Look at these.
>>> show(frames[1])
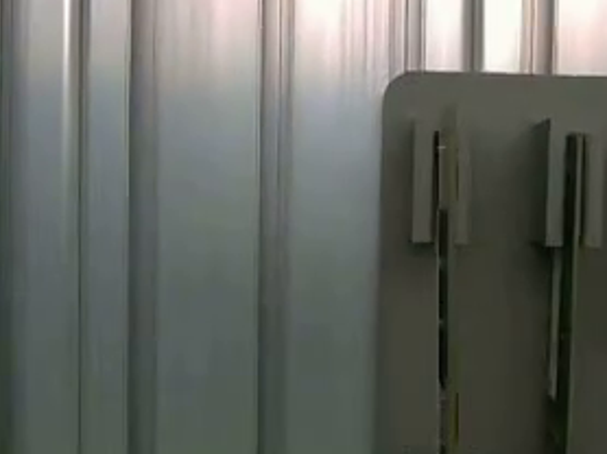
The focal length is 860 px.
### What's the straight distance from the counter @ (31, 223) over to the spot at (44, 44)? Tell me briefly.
roughly 2.1 inches

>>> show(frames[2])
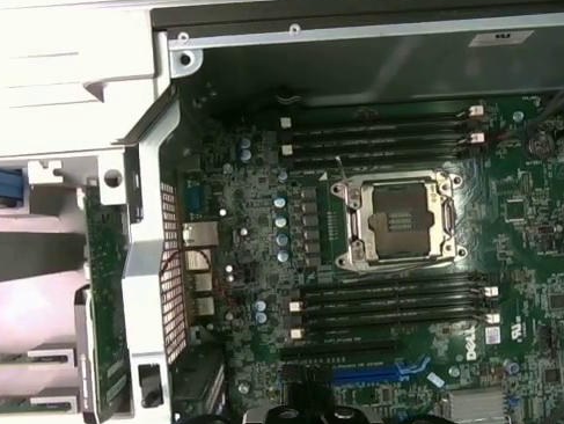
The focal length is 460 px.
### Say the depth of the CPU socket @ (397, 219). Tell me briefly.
Roughly 13.7 inches from the viewpoint.

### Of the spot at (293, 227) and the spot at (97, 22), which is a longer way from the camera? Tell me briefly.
The spot at (293, 227) is more distant.

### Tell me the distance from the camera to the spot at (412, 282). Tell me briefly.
Roughly 13.7 inches.

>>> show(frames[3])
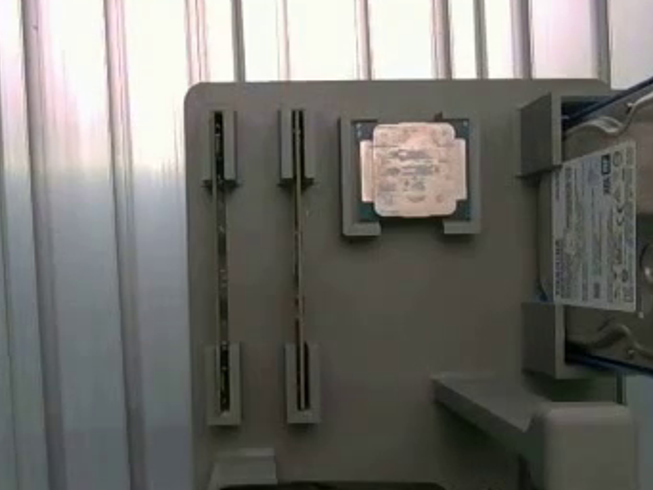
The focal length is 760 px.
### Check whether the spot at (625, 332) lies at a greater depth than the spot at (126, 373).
no

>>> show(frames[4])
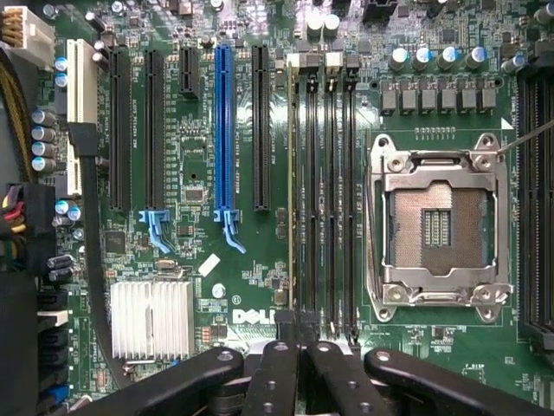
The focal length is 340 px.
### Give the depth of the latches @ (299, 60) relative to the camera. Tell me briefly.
6.8 inches, roughly.

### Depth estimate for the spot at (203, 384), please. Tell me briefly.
Roughly 3.5 inches from the viewpoint.

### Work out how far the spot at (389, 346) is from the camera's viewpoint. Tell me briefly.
Roughly 7.3 inches.

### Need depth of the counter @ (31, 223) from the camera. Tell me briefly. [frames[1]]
Looks like 10.6 inches.

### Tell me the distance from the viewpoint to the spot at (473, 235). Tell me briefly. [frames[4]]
Roughly 7.1 inches from the viewpoint.

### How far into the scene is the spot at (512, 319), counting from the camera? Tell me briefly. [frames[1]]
Around 9.8 inches.

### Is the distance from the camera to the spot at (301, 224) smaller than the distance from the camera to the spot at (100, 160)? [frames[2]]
no

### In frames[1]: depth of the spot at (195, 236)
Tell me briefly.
The spot at (195, 236) sits about 10.4 inches away.

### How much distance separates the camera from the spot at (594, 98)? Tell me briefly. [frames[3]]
It's 12.9 inches away.

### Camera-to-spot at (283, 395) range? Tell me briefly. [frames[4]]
It's roughly 3.1 inches from the lens.

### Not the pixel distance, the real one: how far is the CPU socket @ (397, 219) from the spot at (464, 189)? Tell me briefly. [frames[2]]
~2.3 inches

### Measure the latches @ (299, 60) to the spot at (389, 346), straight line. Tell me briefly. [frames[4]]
approx 6.3 inches

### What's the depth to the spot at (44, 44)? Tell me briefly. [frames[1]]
The camera is 10.6 inches from the spot at (44, 44).

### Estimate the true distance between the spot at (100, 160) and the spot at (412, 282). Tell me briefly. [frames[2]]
My estimate is 9.5 inches.

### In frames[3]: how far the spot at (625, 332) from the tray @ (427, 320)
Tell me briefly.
4.0 inches

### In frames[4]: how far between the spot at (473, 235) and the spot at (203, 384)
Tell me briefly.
About 6.2 inches.

